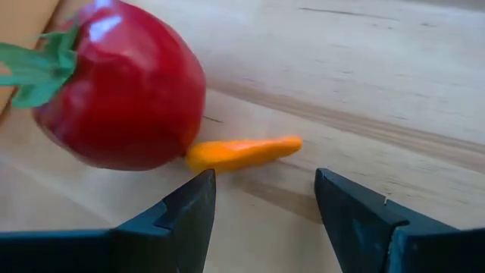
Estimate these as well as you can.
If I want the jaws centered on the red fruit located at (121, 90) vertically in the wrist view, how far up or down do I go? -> Up: 4.2 cm
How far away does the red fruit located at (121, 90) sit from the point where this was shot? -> Approximately 7.8 cm
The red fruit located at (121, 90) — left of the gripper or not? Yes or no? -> Yes
